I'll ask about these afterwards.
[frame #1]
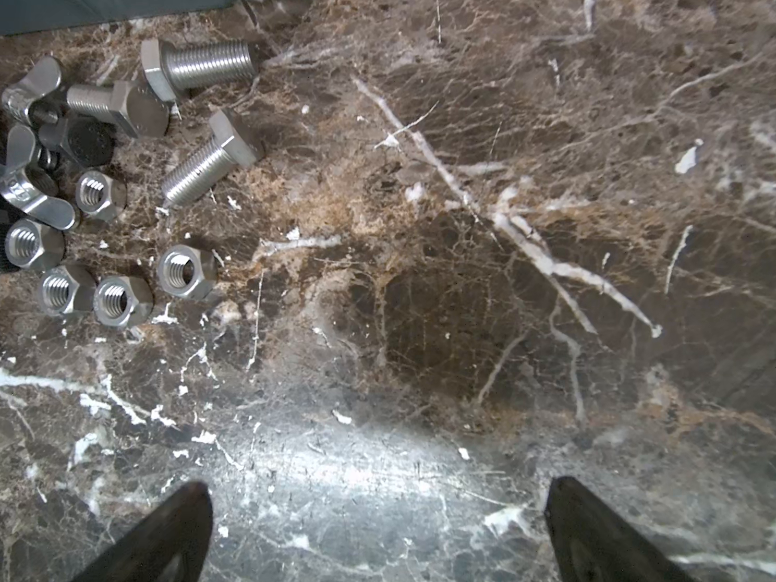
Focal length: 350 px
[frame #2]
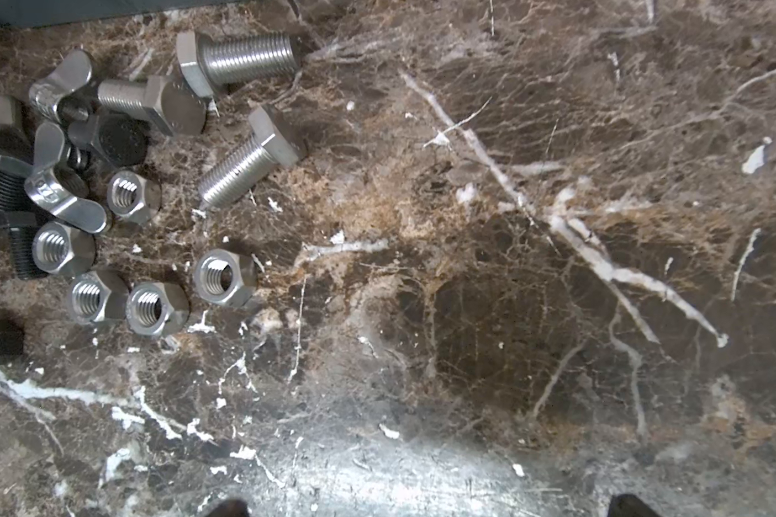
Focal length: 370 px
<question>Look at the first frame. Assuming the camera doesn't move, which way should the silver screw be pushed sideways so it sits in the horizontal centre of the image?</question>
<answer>Right.</answer>
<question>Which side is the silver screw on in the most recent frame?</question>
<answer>Left.</answer>
